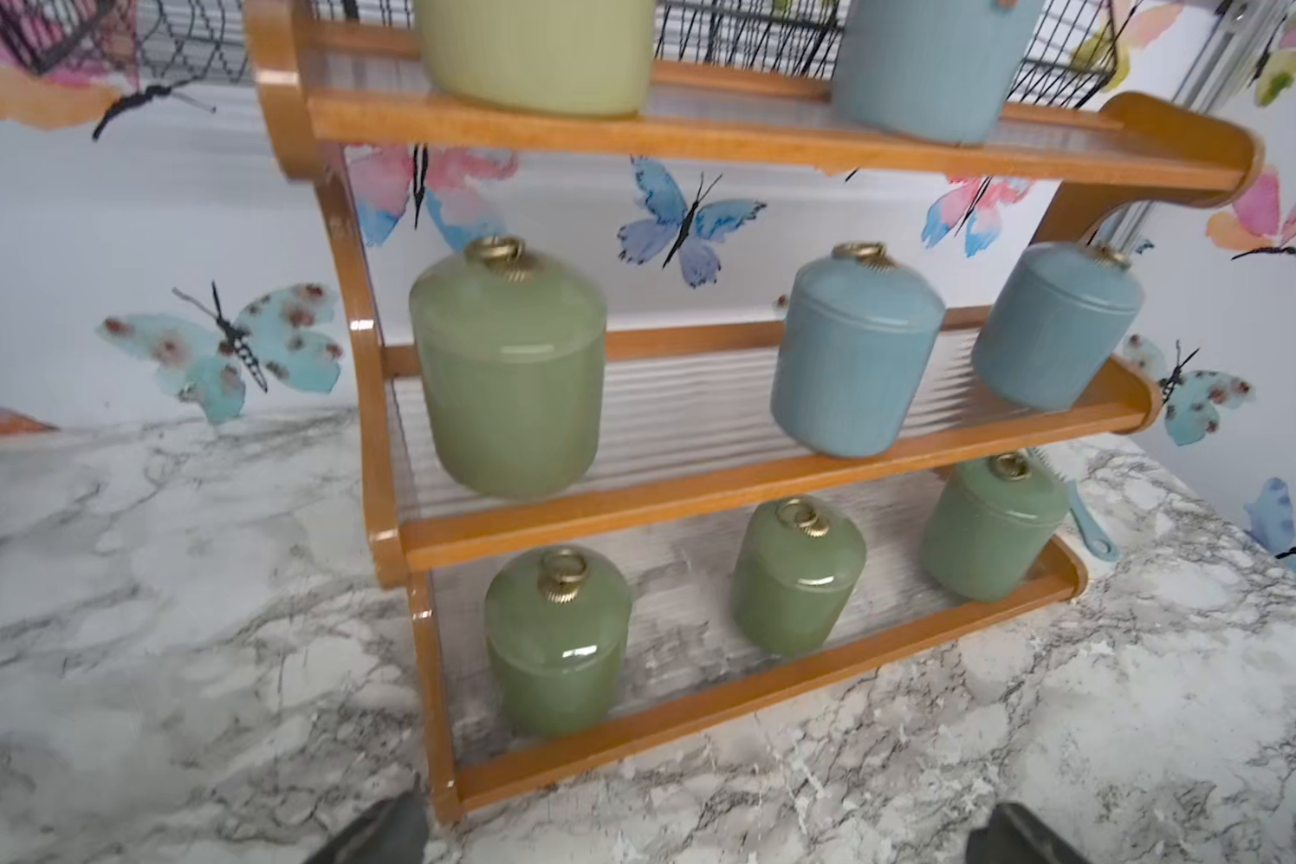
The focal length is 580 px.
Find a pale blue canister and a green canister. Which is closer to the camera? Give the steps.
Pale blue canister: at (941, 22), depth ≈ 23.4 cm
Green canister: at (802, 556), depth ≈ 34.2 cm
Compare the depths: 23.4 < 34.2
Closer to the camera: pale blue canister
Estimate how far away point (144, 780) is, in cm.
29.6
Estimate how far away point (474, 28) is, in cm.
17.0
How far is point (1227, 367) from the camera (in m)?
0.655
